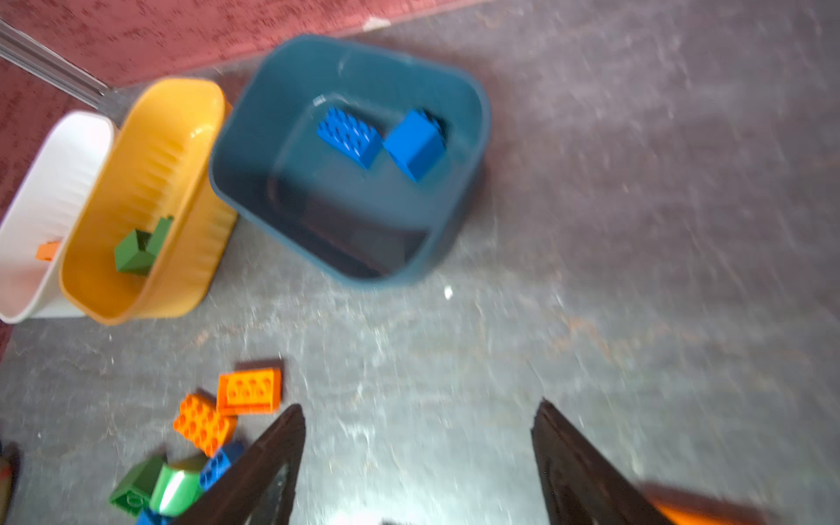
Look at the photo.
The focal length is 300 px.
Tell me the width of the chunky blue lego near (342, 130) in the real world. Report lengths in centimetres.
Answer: 3.3 cm
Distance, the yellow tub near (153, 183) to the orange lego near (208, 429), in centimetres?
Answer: 29.2 cm
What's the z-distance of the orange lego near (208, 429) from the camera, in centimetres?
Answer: 27.6 cm
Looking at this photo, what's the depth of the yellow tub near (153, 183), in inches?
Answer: 14.7 in
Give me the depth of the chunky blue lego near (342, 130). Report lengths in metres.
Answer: 0.289 m
